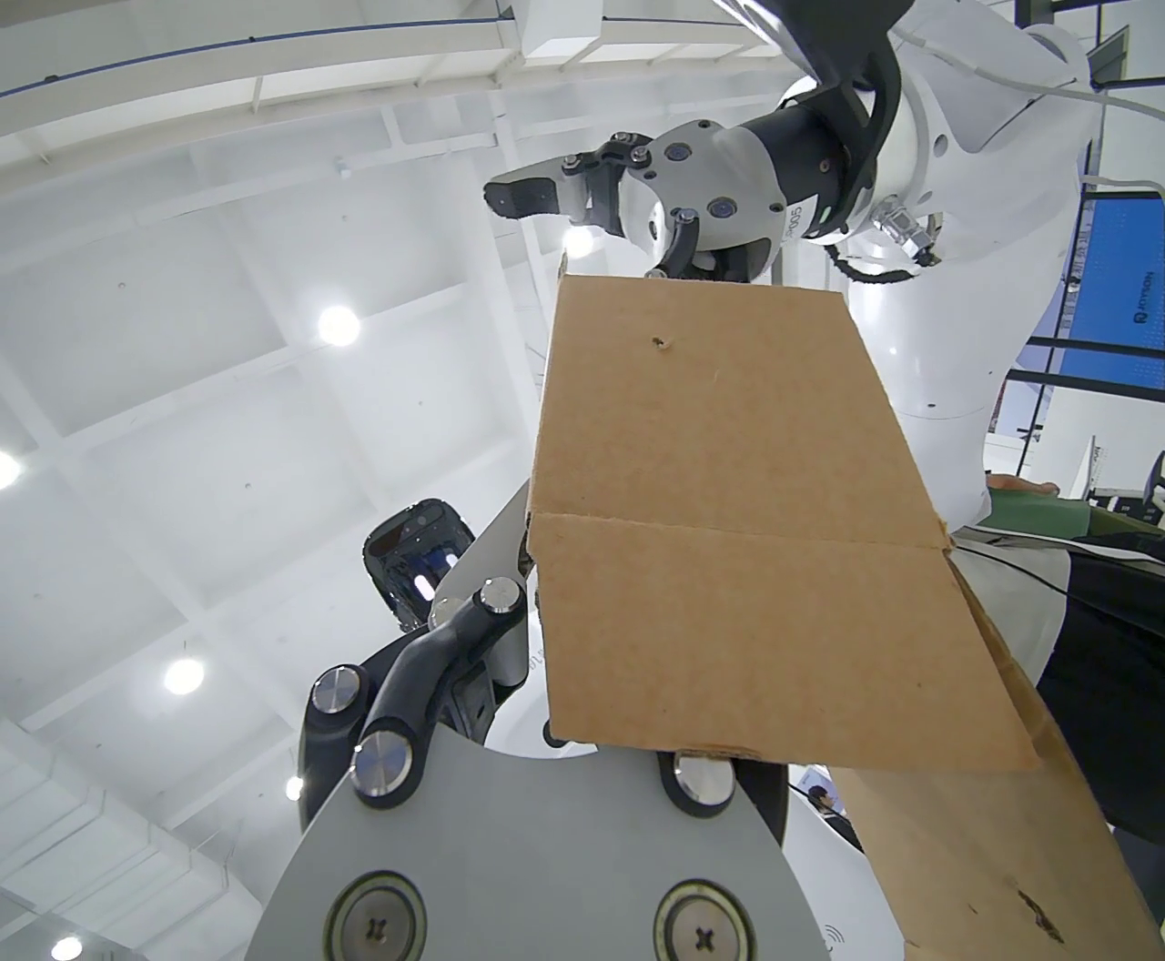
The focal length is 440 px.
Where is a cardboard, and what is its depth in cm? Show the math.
Position in the image: (738, 541)
Opposite edges: (531, 514), (944, 532)
Span in pixels = sqrt((944 - 531)**2 + (532 - 514)**2) = 413 px
True span ~ 7.5 cm
Depth = focal length * true span / span in pixels = 440 * 7.5 / 413 = 8.0 cm
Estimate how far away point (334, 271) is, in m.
3.460
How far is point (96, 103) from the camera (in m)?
1.939
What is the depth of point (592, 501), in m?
0.079
